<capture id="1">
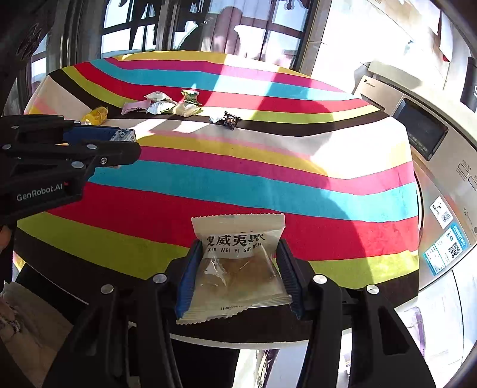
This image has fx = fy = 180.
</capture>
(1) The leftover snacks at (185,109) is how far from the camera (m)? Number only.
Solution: 0.40
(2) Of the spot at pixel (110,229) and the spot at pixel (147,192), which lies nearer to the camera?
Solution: spot at pixel (110,229)
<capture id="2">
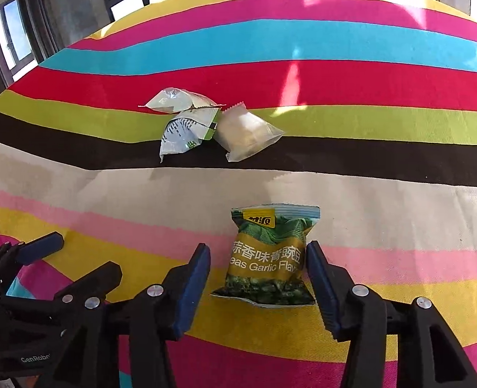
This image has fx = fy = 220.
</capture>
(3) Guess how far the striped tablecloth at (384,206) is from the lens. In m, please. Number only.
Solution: 0.13
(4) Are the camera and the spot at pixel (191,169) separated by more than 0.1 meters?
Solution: Yep.
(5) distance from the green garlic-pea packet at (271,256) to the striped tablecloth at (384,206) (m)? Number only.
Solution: 0.09
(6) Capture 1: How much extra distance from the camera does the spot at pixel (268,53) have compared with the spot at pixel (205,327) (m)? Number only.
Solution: 0.52
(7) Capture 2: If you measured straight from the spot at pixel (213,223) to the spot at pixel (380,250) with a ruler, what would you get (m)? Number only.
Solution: 0.11
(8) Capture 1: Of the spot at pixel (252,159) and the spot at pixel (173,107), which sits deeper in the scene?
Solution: spot at pixel (173,107)
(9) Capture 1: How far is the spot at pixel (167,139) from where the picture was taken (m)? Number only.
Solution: 0.32
